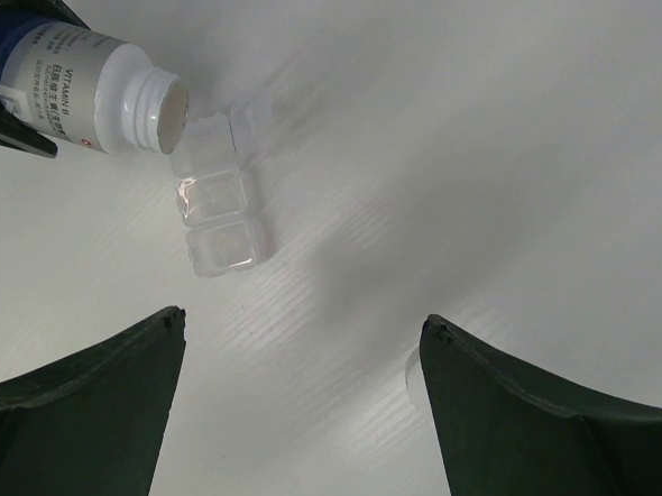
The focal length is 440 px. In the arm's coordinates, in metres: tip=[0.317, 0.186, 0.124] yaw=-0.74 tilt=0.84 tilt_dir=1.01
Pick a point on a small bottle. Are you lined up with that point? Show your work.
Small bottle: at (88, 89)
Spot straight below the gripper: (339, 290)
Offset right in the picture ≈ -0.094 m
Offset up in the picture ≈ 0.090 m
Picture right, in the arm's axes = (cos(yaw), sin(yaw)) = (cos(-0.74), sin(-0.74)) = (0.738, -0.674)
Picture up, in the arm's axes = (-sin(yaw), cos(yaw)) = (0.674, 0.738)
Move = offset right × picture right + offset up × picture up = -0.094 × (0.738, -0.674) + 0.090 × (0.674, 0.738) = (-0.009, 0.130) m
New position = tip + move = (0.317, 0.186) + (-0.009, 0.130) = (0.308, 0.316) m
Length of the move = √((-0.009)² + 0.130²) = 0.130 m
Lined up (within 0.02 m)? 0.130 ≥ 0.02, so no
